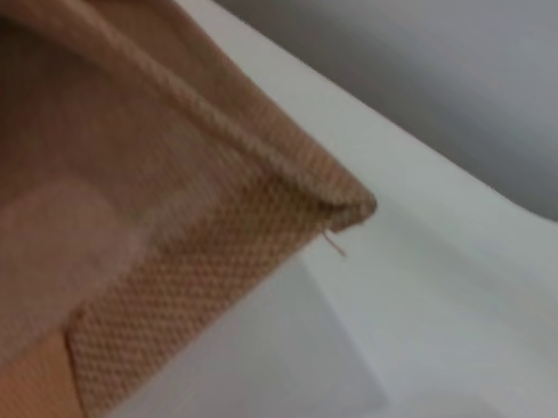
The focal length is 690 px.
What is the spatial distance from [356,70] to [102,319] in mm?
220

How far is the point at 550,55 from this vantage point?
0.912 feet

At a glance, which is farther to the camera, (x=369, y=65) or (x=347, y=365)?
(x=369, y=65)

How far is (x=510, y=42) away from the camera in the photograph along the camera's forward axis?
0.288m

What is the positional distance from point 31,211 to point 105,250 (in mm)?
40

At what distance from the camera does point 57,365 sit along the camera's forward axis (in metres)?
0.189

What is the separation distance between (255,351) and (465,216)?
0.365ft

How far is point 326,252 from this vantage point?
11.24 inches

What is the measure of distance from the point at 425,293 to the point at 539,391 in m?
0.055

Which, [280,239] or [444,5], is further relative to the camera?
[444,5]

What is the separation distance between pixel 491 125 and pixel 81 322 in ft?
0.692

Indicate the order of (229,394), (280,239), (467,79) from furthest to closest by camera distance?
(467,79)
(229,394)
(280,239)

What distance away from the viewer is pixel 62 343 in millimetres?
192

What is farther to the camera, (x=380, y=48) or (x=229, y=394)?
(x=380, y=48)

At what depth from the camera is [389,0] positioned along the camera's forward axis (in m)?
0.321

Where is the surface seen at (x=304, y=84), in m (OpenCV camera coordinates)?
(0.012, -0.061, 0.340)

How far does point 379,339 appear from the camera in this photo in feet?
0.867

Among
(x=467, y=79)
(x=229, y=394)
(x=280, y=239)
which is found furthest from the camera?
(x=467, y=79)

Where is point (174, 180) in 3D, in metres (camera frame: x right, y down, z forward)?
(-0.031, -0.008, 0.203)

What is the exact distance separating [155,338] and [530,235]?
0.609ft

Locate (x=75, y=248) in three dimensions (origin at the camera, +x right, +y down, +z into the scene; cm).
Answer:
(-6.1, 1.2, 20.9)

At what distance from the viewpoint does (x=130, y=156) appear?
0.220m

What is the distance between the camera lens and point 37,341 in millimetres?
196
